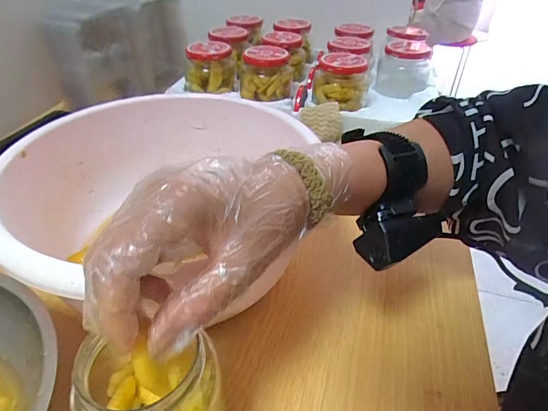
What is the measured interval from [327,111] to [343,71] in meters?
0.066

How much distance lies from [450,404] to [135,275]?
0.276 m

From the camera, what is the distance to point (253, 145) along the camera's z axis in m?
0.484

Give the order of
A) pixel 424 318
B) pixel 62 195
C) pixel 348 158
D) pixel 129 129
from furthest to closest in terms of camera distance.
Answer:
pixel 129 129 > pixel 62 195 > pixel 424 318 > pixel 348 158

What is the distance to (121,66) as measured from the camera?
0.692 meters

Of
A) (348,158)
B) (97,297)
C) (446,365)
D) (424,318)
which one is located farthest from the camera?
(424,318)

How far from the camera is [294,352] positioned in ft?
1.106

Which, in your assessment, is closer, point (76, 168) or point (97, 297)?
point (97, 297)

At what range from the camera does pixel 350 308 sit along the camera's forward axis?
1.228 feet

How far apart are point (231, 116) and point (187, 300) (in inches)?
12.58

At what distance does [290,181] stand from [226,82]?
1.457ft

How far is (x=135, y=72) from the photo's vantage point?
0.696 m

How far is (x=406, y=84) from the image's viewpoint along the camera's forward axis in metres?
0.714

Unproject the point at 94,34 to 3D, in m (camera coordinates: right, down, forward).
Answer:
(-0.308, -0.292, 0.647)

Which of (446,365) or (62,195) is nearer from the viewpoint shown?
(446,365)

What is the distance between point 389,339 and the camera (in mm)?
351

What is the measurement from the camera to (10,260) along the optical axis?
0.836ft

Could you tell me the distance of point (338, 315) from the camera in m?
0.369

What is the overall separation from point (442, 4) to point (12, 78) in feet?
7.317

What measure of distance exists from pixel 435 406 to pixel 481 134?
0.711 feet

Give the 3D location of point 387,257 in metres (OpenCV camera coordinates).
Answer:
(0.078, 0.036, 0.262)

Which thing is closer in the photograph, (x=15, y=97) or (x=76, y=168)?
(x=76, y=168)

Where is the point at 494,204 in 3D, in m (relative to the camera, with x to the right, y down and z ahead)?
(0.173, -0.001, 0.298)
